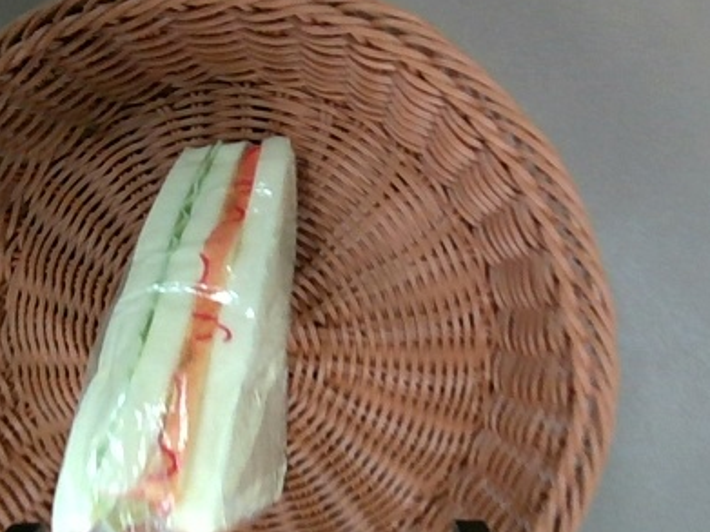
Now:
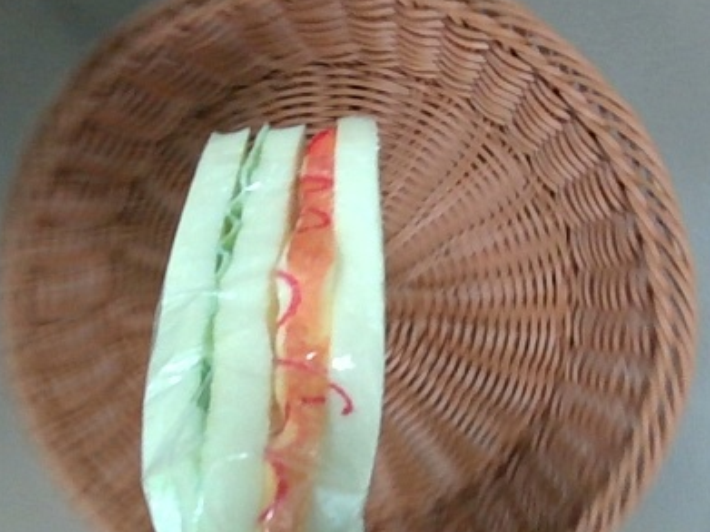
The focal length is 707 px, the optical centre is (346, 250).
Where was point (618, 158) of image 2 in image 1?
[532, 193]
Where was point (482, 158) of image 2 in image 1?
[395, 188]
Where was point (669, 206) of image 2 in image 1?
[587, 245]
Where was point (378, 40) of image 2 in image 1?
[280, 58]
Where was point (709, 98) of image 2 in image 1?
[638, 128]
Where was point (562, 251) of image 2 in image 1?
[480, 289]
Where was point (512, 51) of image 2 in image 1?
[419, 74]
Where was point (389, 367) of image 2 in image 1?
[294, 411]
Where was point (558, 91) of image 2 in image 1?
[468, 118]
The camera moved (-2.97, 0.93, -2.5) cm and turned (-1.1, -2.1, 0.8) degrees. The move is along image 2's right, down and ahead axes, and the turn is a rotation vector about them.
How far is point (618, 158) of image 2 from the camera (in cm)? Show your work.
In image 1: (532, 193)
Lens distortion: small
With the camera's turn undone = (532, 193) rotated by (1.1, 2.1, -0.8) degrees = (559, 176)
Shift in x = 559 − 618 = -59 px
Pixels from centre = 559 − 346 = 213 px
Depth = (focal length × move right − pixels from centre × move ahead) ÷ shift = (707 × (-2.97) − 213 × (-2.5)) ÷ (-59) = (-2099.79 − (-532.5)) ÷ (-59) = -1567.29 ÷ (-59) = 26.6 cm
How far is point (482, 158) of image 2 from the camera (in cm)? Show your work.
In image 1: (395, 188)
Lens distortion: small
With the camera's turn undone = (395, 188) rotated by (1.1, 2.1, -0.8) degrees = (420, 173)
Shift in x = 420 − 482 = -62 px
Pixels from centre = 420 − 346 = 74 px
Depth = (focal length × move right − pixels from centre × move ahead) ÷ shift = (707 × (-2.97) − 74 × (-2.5)) ÷ (-62) = (-2099.79 − (-185)) ÷ (-62) = -1914.79 ÷ (-62) = 30.9 cm
